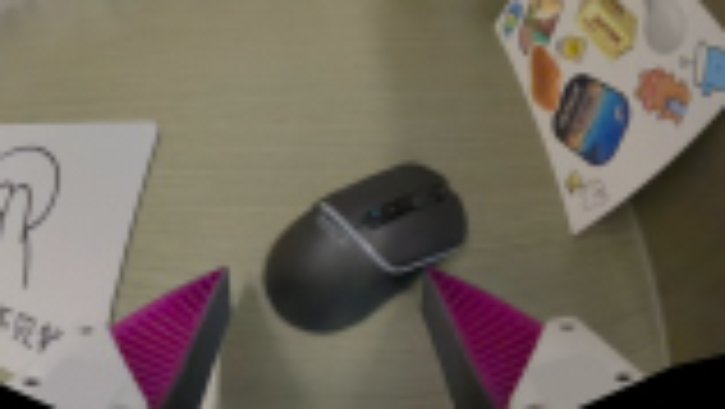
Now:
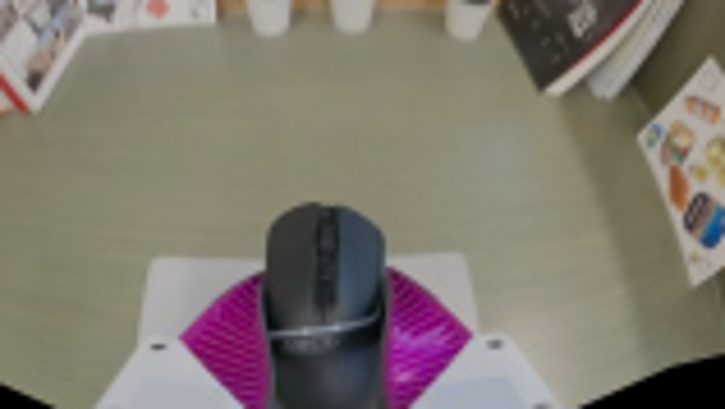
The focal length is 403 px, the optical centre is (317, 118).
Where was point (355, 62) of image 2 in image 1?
out of view
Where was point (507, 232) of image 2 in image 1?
[226, 107]
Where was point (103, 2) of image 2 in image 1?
out of view
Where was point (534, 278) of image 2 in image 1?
[237, 158]
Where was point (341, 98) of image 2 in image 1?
[141, 7]
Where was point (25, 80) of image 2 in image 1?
out of view
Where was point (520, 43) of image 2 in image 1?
out of view
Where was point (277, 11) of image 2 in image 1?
out of view
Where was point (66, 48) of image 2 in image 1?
out of view
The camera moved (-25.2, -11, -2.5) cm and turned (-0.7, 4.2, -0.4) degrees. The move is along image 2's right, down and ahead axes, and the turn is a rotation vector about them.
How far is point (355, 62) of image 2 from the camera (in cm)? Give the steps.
Same point in image 1: out of view, so can't triangulate
Depth ≈ 45.5 cm
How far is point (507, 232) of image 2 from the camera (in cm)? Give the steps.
Same point in image 1: (226, 107)
Lens distortion: too large to triangulate
Depth ≈ 31.1 cm
